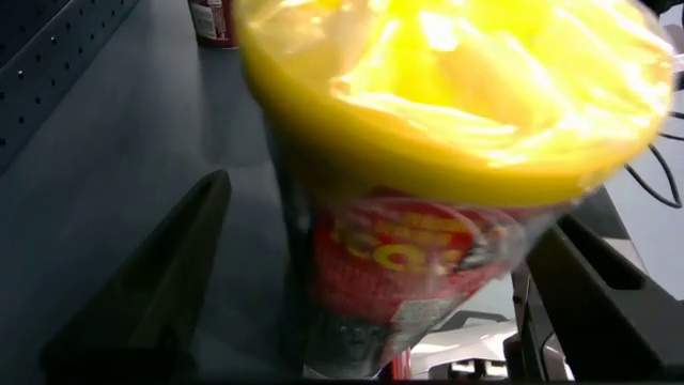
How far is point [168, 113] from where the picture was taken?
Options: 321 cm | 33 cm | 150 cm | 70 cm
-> 33 cm
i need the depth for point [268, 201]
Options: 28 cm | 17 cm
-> 28 cm
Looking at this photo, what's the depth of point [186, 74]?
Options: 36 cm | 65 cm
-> 36 cm
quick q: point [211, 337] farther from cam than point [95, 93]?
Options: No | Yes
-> No
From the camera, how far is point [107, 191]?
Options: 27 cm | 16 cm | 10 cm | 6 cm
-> 27 cm
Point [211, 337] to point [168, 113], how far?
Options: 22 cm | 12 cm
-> 22 cm
